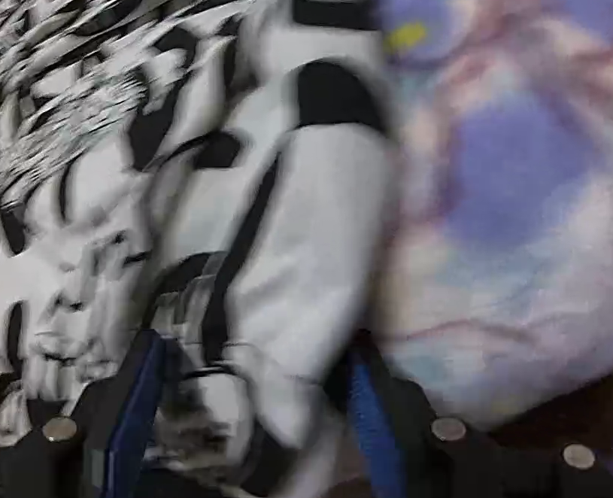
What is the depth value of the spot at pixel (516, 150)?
10.6 centimetres

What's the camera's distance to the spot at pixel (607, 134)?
9.5 centimetres

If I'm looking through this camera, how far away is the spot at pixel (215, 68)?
14.6 centimetres

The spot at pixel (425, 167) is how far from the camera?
11.7 centimetres

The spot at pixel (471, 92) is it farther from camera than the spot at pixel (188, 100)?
no

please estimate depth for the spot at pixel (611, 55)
9.8 centimetres

